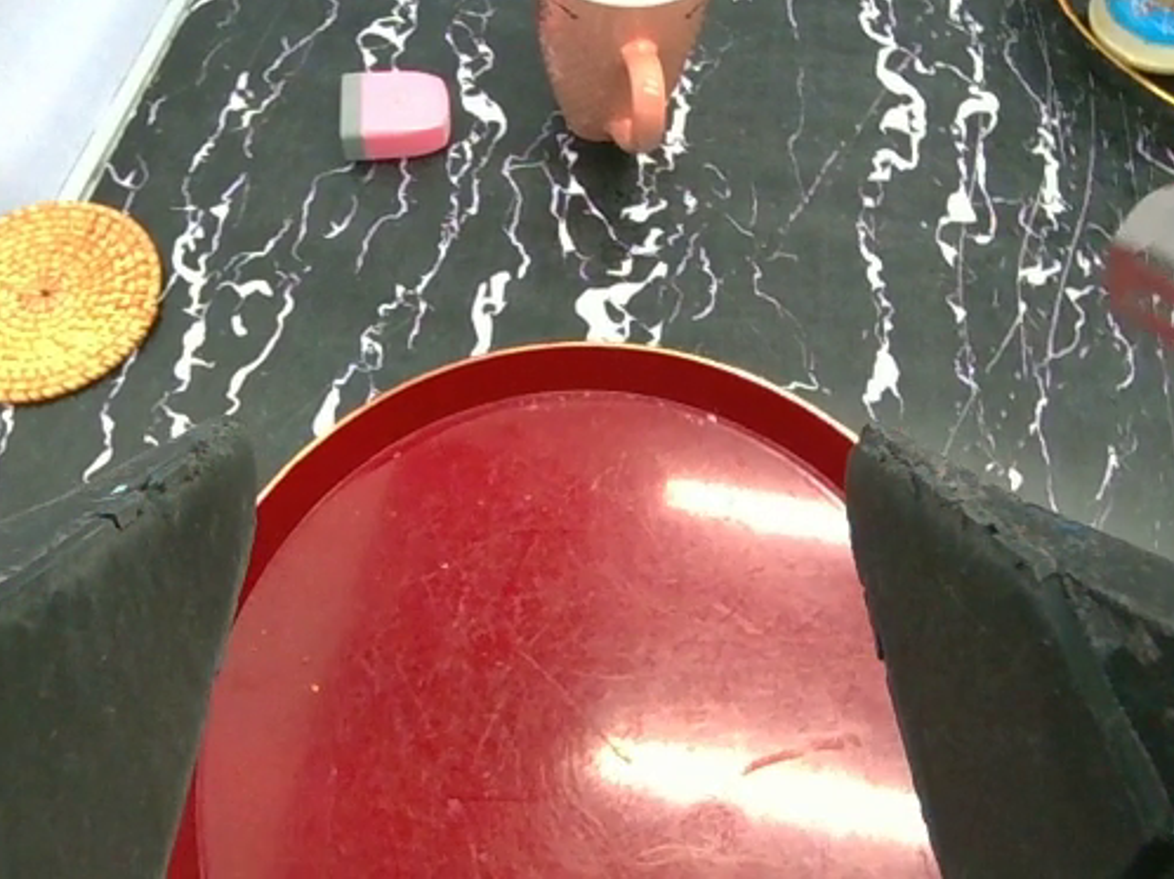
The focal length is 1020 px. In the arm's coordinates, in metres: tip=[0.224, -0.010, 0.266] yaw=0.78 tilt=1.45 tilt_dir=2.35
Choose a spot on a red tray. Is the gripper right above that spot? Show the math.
Red tray: pixel (574, 668)
Where the gripper would land: (536, 759)
Gap right in the picture ≈ 0.013 m
Gap up in the picture ≈ 0.032 m
Picture right, in the arm's axes = (cos(yaw), sin(yaw)) = (cos(0.78), sin(0.78)) = (0.711, 0.703)
Picture up, in the arm's axes = (-sin(yaw), cos(yaw)) = (-0.703, 0.711)
Move = gap right × picture right + gap up × picture up = 0.013 × (0.711, 0.703) + 0.032 × (-0.703, 0.711) = (-0.013, 0.032) m
Target = tip + move = (0.224, -0.010) + (-0.013, 0.032) = (0.211, 0.022) m
Distance to move = √((-0.013)² + 0.032²) = 0.035 m
Lined up (within 0.02 m)? 0.035 ≥ 0.02, so no
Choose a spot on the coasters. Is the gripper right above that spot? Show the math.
Coasters: pixel (38, 300)
Where the gripper would land: (536, 759)
Gap right in the picture ≈ -0.227 m
Gap up in the picture ≈ 0.188 m
Picture right, in the arm's axes = (cos(yaw), sin(yaw)) = (cos(0.78), sin(0.78)) = (0.711, 0.703)
Picture up, in the arm's axes = (-sin(yaw), cos(yaw)) = (-0.703, 0.711)
Move = gap right × picture right + gap up × picture up = -0.227 × (0.711, 0.703) + 0.188 × (-0.703, 0.711) = (-0.294, -0.026) m
Target = tip + move = (0.224, -0.010) + (-0.294, -0.026) = (-0.070, -0.036) m
Distance to move = √((-0.294)² + (-0.026)²) = 0.295 m
Lined up (within 0.02 m)? 0.295 ≥ 0.02, so no
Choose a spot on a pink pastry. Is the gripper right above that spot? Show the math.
Pink pastry: pixel (394, 114)
Where the gripper would land: (536, 759)
Gap right in the picture ≈ -0.074 m
Gap up in the picture ≈ 0.289 m
Picture right, in the arm's axes = (cos(yaw), sin(yaw)) = (cos(0.78), sin(0.78)) = (0.711, 0.703)
Picture up, in the arm's axes = (-sin(yaw), cos(yaw)) = (-0.703, 0.711)
Move = gap right × picture right + gap up × picture up = -0.074 × (0.711, 0.703) + 0.289 × (-0.703, 0.711) = (-0.256, 0.153) m
Target = tip + move = (0.224, -0.010) + (-0.256, 0.153) = (-0.032, 0.143) m
Distance to move = √((-0.256)² + 0.153²) = 0.298 m
Lined up (within 0.02 m)? 0.298 ≥ 0.02, so no
